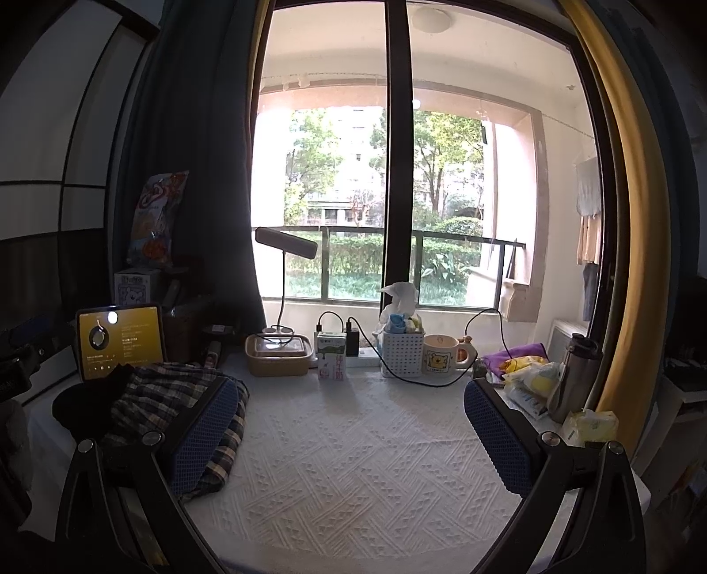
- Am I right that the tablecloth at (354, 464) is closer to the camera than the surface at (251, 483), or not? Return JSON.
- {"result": false}
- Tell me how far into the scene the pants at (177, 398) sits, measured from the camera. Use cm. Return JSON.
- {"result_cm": 36.9}
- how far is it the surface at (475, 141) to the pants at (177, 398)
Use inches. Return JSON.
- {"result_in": 98.8}
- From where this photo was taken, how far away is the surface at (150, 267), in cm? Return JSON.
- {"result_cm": 58.9}
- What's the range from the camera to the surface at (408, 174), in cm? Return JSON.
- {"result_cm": 65.1}
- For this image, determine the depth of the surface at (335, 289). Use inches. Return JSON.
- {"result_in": 88.1}
